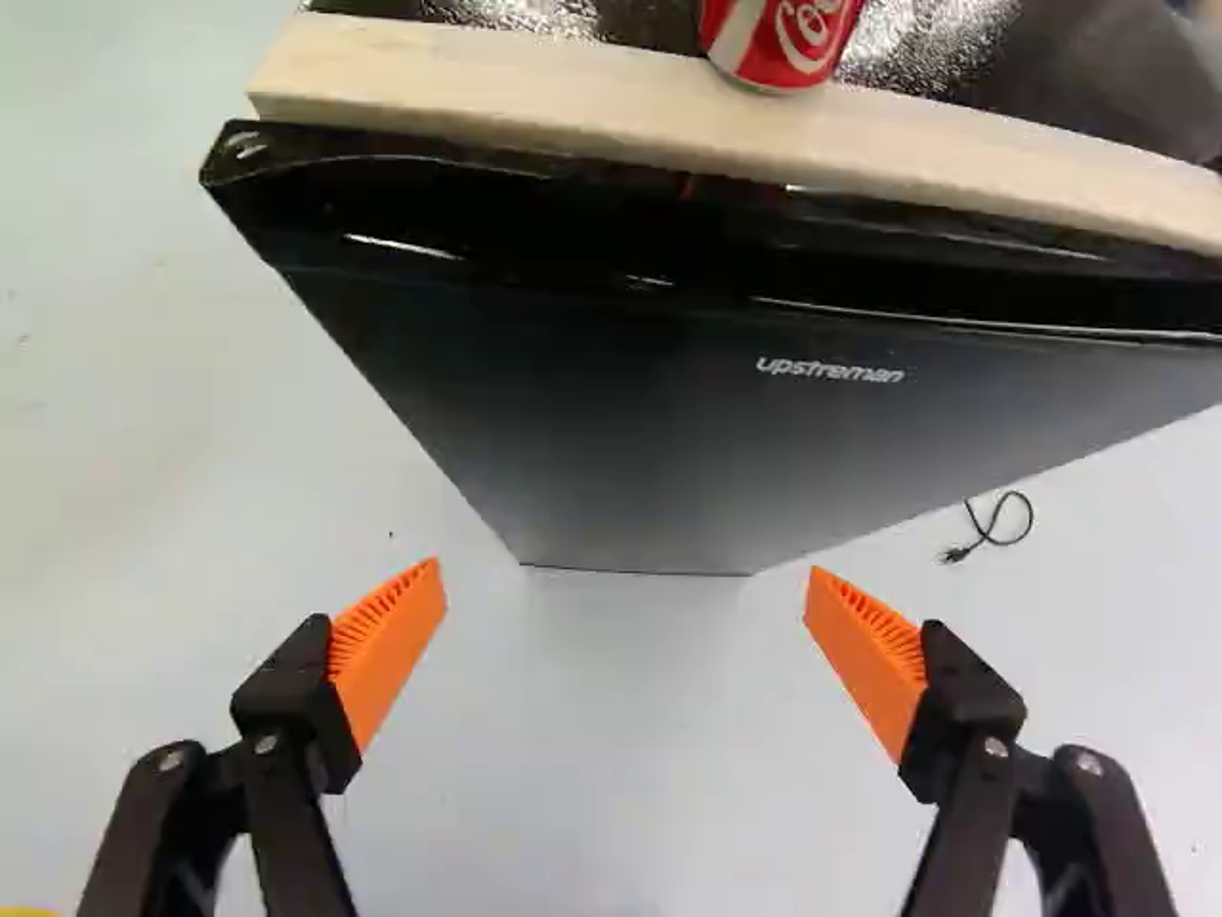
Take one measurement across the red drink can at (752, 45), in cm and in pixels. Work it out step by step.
Real size ≈ 5.2 cm
Edge pixels: (703, 45), (844, 45)
Size in pixels = 844 - 703 = 141 px
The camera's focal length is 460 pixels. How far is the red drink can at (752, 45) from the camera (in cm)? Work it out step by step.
Distance from the camera = focal length * real size / size in pixels = 460 * 5.2 / 141 = 17.0 cm
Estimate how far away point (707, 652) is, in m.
0.864
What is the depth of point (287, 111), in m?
0.155
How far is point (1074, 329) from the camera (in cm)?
19.2
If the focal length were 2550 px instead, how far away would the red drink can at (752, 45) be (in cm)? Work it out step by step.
Distance from the camera = focal length * real size / size in pixels = 2550 * 5.2 / 141 = 94.0 cm
